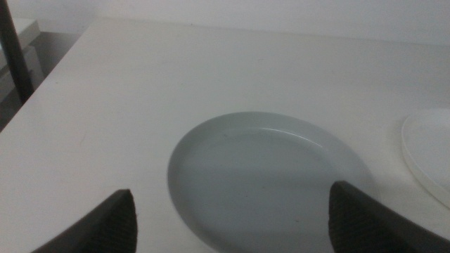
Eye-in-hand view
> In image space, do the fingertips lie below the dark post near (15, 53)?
yes
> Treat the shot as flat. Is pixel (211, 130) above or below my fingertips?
above
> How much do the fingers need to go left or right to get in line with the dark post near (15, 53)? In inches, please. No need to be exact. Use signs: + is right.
-10
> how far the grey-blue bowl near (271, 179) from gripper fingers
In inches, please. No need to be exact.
7
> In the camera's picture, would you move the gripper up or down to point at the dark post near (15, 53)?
up
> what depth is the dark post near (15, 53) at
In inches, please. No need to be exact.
15
